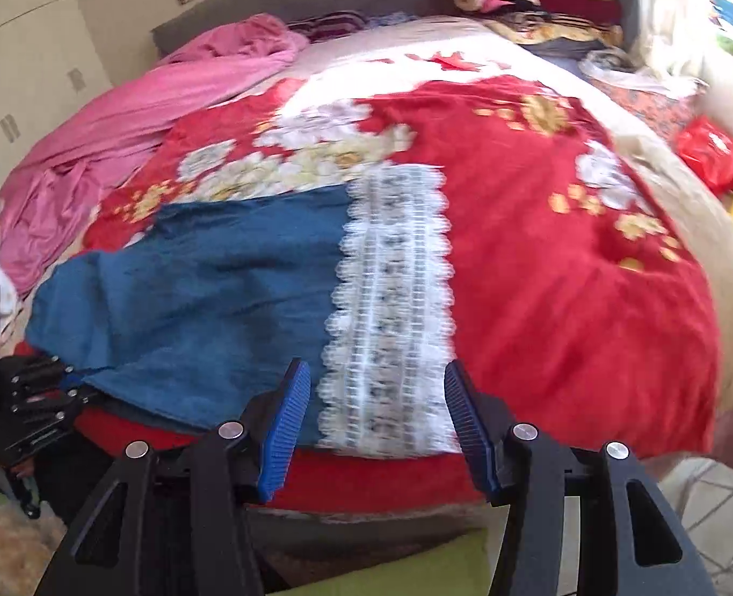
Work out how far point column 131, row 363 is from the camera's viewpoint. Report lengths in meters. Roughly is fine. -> approximately 0.23 m
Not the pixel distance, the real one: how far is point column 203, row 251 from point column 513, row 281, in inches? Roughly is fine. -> approximately 10 in
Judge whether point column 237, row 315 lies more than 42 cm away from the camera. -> no
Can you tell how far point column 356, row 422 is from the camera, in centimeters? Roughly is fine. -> approximately 17 cm
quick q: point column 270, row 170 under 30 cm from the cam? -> no
